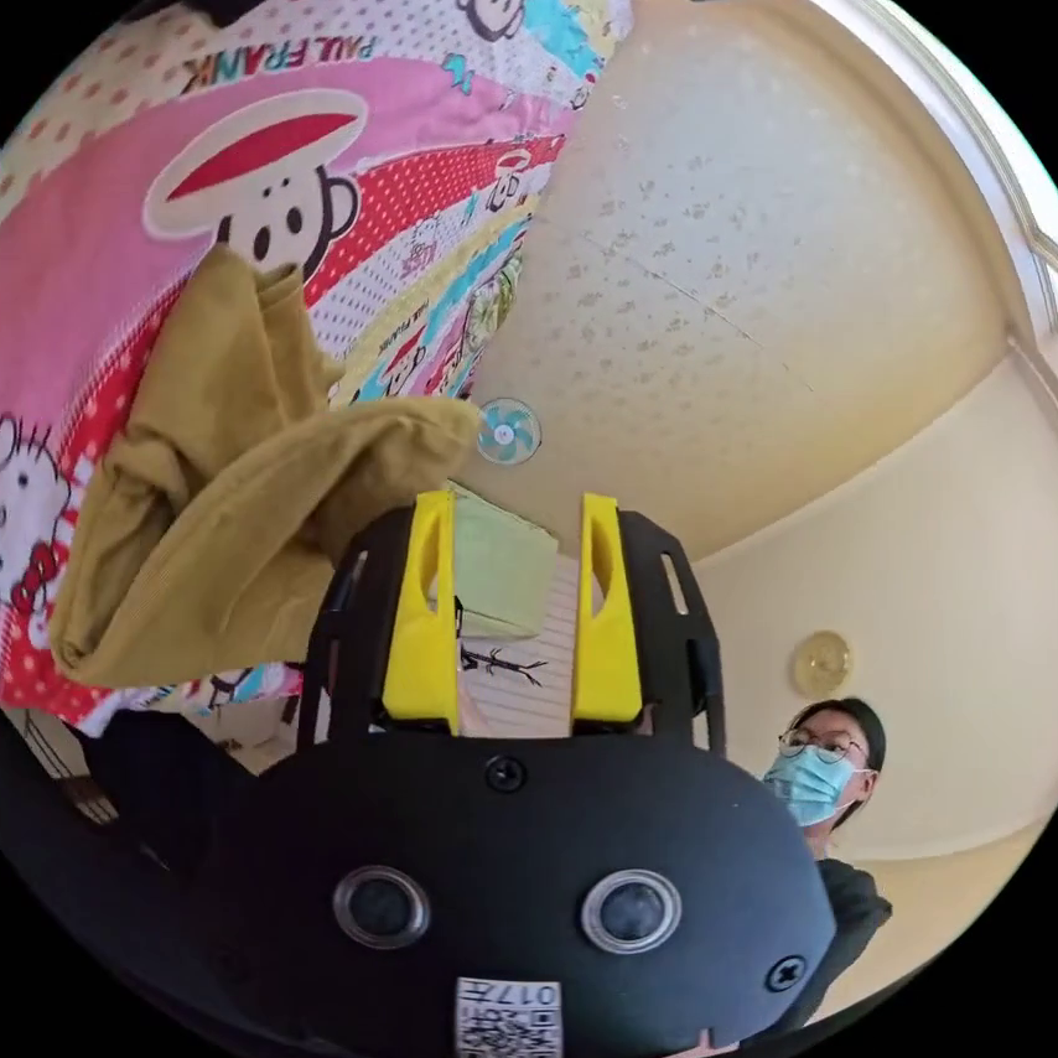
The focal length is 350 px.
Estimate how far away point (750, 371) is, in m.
1.475
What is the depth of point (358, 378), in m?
0.481
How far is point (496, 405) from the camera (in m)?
1.787
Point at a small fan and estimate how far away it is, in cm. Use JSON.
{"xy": [507, 432], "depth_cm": 180.5}
